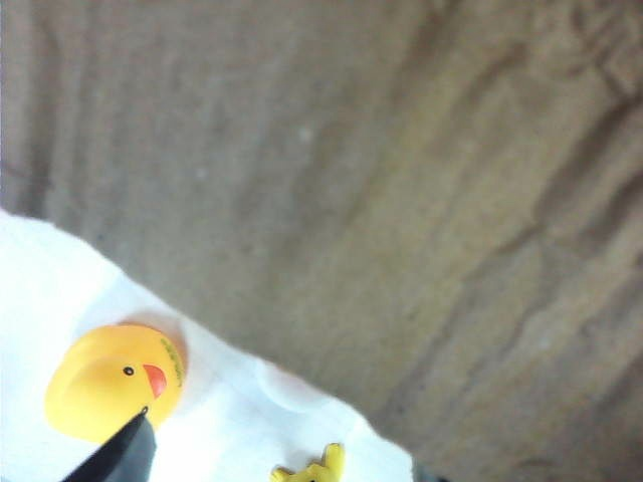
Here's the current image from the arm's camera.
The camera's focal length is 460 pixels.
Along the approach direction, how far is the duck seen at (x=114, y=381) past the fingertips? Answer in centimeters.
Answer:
4.0 cm.
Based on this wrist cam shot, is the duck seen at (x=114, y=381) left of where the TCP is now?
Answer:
Yes.
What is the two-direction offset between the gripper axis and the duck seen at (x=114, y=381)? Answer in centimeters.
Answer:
Left 6.1 cm, down 3.6 cm.
